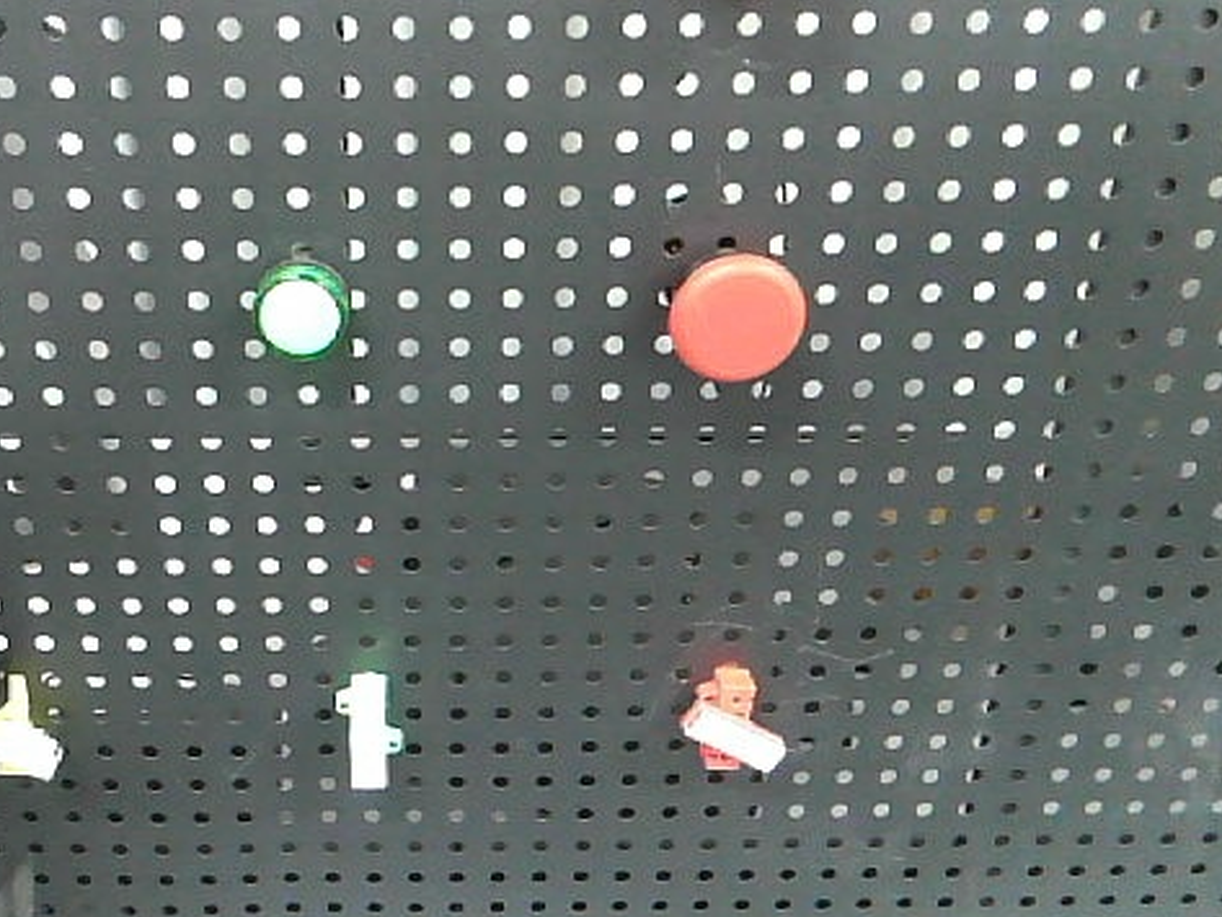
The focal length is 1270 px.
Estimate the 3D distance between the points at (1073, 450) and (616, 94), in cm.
19.5
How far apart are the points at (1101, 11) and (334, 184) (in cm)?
21.9
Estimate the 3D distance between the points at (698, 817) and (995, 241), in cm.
23.4
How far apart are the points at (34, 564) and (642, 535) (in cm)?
20.3
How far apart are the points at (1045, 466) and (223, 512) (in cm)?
26.9
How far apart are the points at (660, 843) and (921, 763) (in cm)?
10.1
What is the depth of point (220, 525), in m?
0.42
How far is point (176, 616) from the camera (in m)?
0.43
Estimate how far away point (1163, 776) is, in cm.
47.2
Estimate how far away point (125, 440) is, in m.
0.40
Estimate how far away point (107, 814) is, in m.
0.48
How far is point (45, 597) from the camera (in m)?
0.43
